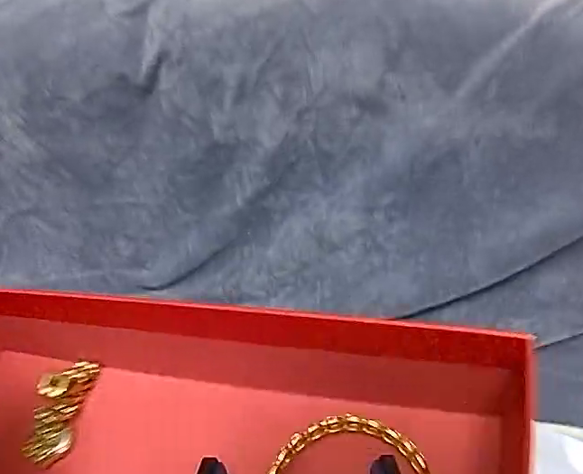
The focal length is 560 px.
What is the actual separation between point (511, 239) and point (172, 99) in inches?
16.27

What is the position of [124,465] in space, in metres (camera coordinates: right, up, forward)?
(-0.065, -0.086, 0.194)

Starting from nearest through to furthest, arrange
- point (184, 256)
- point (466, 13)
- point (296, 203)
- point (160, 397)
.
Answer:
point (160, 397) → point (466, 13) → point (296, 203) → point (184, 256)

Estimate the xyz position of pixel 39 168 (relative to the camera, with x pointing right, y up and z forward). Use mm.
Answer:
(-377, 114, 775)

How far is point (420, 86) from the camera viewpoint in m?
0.530

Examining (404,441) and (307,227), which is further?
(307,227)

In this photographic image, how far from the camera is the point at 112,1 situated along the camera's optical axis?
2.086 ft

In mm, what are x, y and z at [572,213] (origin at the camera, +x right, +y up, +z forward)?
(285, 32, 517)

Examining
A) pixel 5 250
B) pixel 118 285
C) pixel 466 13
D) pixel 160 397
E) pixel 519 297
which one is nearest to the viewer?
pixel 160 397

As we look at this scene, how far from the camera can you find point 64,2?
0.662 m

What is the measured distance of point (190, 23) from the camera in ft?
1.931

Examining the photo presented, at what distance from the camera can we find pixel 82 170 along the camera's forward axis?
0.758 meters

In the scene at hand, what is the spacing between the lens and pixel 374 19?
1.708 ft

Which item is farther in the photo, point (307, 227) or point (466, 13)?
point (307, 227)

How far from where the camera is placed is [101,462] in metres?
0.196

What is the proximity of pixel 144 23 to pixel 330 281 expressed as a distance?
38.2 cm

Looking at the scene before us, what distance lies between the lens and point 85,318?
205mm

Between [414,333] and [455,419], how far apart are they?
4.5 cm

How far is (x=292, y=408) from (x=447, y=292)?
43.7cm

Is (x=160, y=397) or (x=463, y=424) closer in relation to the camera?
(x=463, y=424)

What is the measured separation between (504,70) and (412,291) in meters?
0.266

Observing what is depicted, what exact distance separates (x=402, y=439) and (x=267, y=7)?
49.2 cm

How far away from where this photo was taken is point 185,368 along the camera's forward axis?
0.211m
